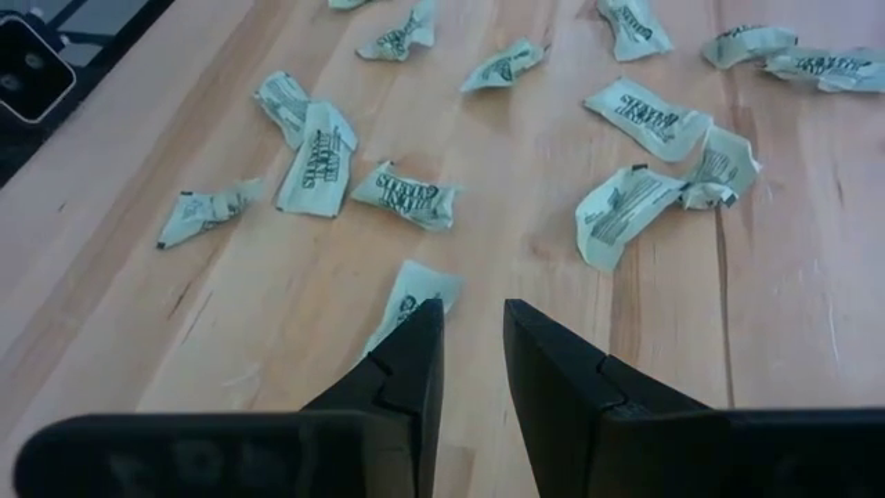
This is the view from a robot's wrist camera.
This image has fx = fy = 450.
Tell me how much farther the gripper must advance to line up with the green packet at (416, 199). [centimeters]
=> 10.7 centimeters.
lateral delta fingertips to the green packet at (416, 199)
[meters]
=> Roughly 0.022 meters left.
